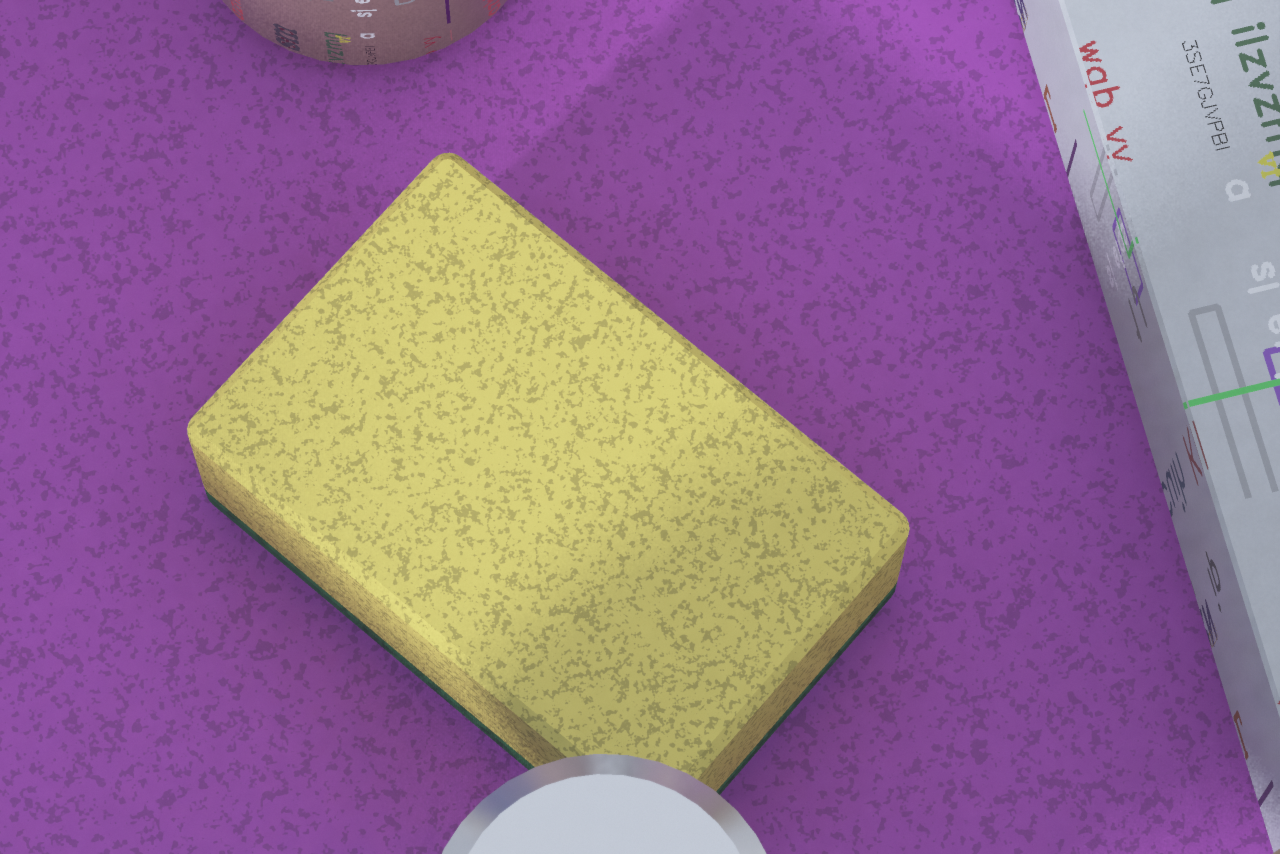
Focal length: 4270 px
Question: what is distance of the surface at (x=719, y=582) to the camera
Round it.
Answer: 73cm

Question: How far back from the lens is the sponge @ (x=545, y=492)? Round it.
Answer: 74cm

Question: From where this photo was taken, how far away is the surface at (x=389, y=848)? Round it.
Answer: 76cm

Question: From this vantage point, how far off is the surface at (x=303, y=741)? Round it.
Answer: 76cm

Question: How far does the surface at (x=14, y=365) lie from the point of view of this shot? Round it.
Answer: 79cm

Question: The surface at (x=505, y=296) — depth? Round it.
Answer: 75cm

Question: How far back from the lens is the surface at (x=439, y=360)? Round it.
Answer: 75cm

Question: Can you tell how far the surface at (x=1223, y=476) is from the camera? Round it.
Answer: 74cm

